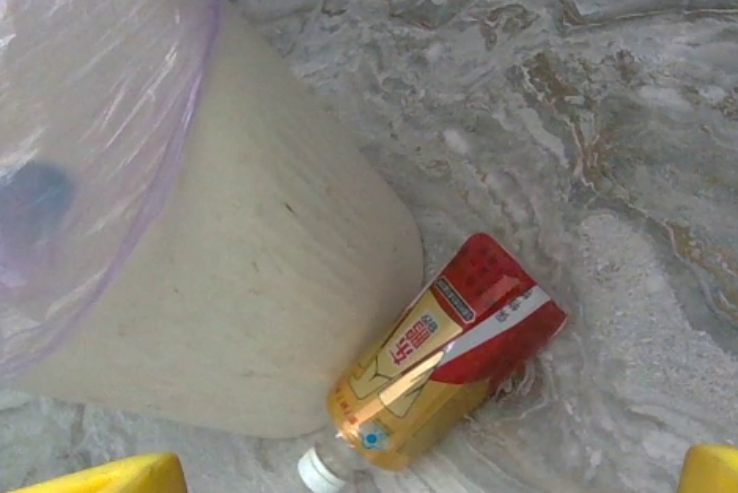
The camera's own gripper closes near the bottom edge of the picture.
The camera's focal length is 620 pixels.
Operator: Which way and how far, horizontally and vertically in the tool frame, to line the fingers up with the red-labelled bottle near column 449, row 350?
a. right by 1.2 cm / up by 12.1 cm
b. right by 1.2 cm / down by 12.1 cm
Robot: b. right by 1.2 cm / down by 12.1 cm
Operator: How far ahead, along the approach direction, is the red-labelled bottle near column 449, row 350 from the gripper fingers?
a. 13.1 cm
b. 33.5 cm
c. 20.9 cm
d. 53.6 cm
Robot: c. 20.9 cm
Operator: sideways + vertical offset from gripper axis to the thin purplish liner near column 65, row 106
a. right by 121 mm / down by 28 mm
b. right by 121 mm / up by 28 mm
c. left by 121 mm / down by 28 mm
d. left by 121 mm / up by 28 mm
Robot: d. left by 121 mm / up by 28 mm
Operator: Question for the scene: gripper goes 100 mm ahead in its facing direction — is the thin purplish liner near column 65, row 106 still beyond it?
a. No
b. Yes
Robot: b. Yes
